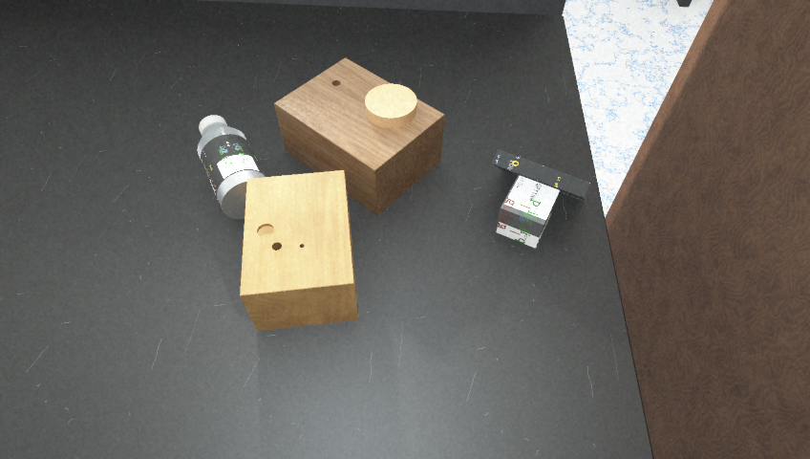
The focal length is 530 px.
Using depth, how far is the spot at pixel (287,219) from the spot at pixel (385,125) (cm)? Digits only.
14.2

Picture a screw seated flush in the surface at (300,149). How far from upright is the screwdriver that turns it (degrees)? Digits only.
90

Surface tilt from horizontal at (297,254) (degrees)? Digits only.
0

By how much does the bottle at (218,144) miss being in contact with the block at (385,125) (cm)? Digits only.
3.7

